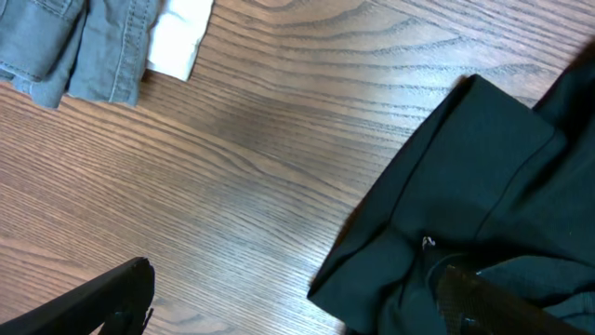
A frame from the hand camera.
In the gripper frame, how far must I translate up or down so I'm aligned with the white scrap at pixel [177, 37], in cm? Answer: up: 6.2
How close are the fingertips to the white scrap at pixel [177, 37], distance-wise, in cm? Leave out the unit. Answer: 17.9
